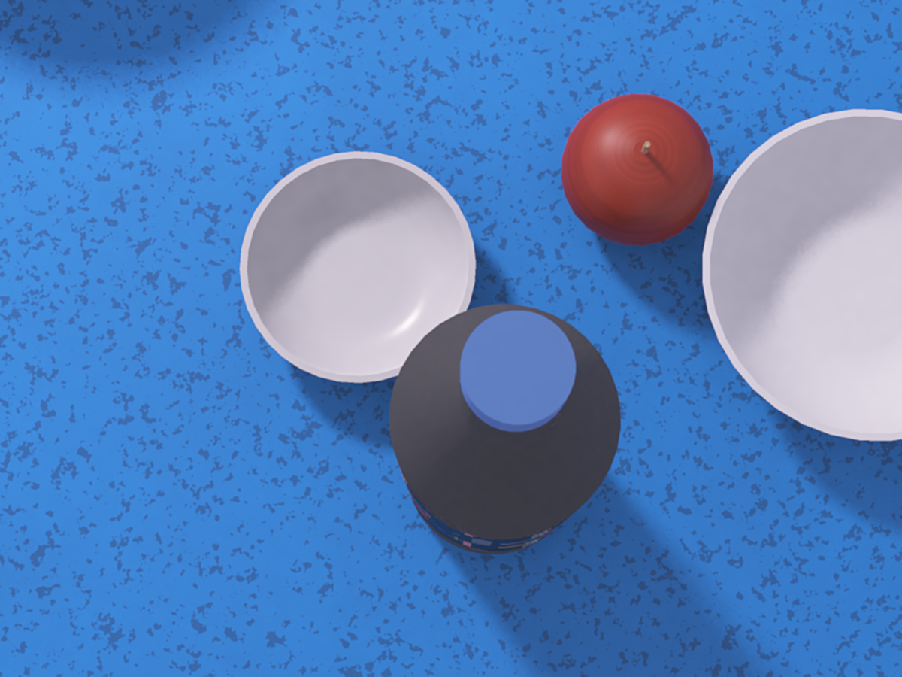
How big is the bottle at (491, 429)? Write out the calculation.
Physical span ≈ 7.8 cm
Edges: (411, 497), (593, 345)
Span in pixels = √((593 − 411)² + (497 − 345)²) = 237 px
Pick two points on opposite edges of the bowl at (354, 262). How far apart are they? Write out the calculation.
Physical span ≈ 10.1 cm
Edges: (269, 344), (438, 182)
Span in pixels = √((438 − 269)² + (344 − 182)²) = 234 px
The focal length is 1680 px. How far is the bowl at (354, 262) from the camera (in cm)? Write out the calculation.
Depth = focal length × physical span / span in pixels = 1680 × 10.1 / 234 = 72.5 cm
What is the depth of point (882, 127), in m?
0.722
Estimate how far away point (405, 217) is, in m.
0.744
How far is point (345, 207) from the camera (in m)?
0.745
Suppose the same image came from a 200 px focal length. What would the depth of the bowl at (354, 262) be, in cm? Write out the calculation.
Depth = focal length × physical span / span in pixels = 200 × 10.1 / 234 = 8.6 cm
